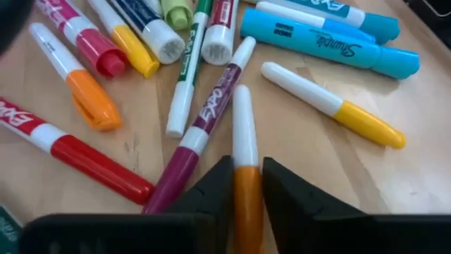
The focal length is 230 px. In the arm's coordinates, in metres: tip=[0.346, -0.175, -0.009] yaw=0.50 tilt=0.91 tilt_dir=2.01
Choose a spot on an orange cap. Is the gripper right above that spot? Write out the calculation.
Orange cap: pixel (248, 201)
Going straight down, the gripper lands at: (248, 168)
Gap right in the image: about -0.002 m
Gap up in the image: about -0.018 m
Image right, in the arm's axes = (cos(yaw), sin(yaw)) = (cos(0.50), sin(0.50)) = (0.878, 0.479)
Image up, in the arm's axes = (-sin(yaw), cos(yaw)) = (-0.479, 0.878)
Move = gap right * image right + gap up * image up = -0.002 * (0.878, 0.479) + (-0.018) * (-0.479, 0.878) = (0.007, -0.017) m
Target = tip + move = (0.346, -0.175) + (0.007, -0.017) = (0.353, -0.192) m
Distance to move = sqrt(0.007^2 + (-0.017)^2) = 0.018 m
Lined up (within 0.02 m)? 0.018 < 0.02, so yes
